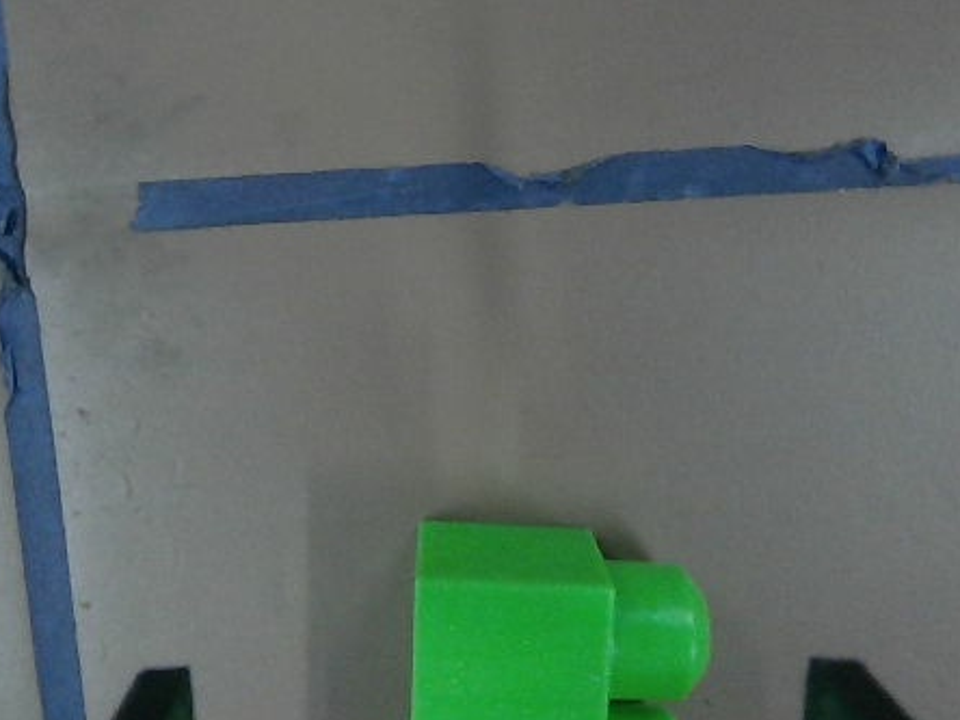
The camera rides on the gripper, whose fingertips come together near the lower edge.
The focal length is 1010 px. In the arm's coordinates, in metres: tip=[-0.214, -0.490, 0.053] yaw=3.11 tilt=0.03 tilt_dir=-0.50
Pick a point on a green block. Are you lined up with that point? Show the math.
Green block: at (552, 643)
Where the gripper would land: (487, 618)
Error right in the picture ≈ 0.012 m
Error up in the picture ≈ -0.005 m
Picture right, in the arm's axes = (cos(yaw), sin(yaw)) = (cos(3.11), sin(3.11)) = (-1.000, 0.032)
Picture up, in the arm's axes = (-sin(yaw), cos(yaw)) = (-0.032, -1.000)
Move = error right × picture right + error up × picture up = 0.012 × (-1.000, 0.032) + (-0.005) × (-0.032, -1.000) = (-0.012, 0.005) m
New position = tip + move = (-0.214, -0.490) + (-0.012, 0.005) = (-0.226, -0.485) m
Distance to move = √((-0.012)² + 0.005²) = 0.013 m
Lined up (within 0.02 m)? 0.013 < 0.02, so yes
